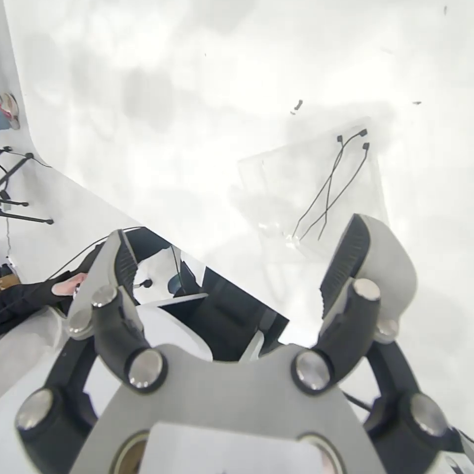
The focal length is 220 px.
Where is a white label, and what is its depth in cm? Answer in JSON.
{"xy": [182, 457], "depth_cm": 4.6}
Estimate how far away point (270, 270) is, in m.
0.243
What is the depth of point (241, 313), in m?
0.620
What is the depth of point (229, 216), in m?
0.248
